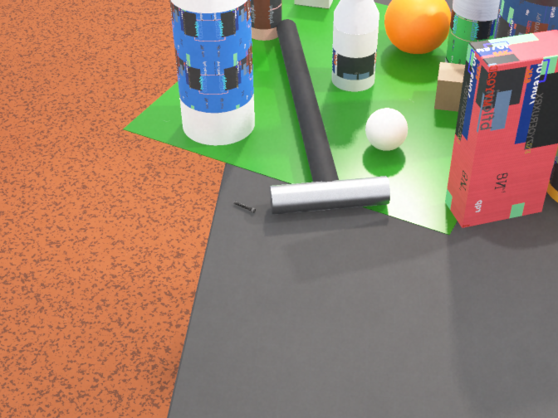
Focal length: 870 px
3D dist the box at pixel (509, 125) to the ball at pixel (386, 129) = 15.6 centimetres
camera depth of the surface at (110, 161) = 209.0 centimetres
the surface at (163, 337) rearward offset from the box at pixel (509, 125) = 94.1 centimetres
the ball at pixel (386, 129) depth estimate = 85.4 centimetres
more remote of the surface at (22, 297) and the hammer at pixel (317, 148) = the surface at (22, 297)
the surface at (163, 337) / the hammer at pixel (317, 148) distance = 91.3 centimetres
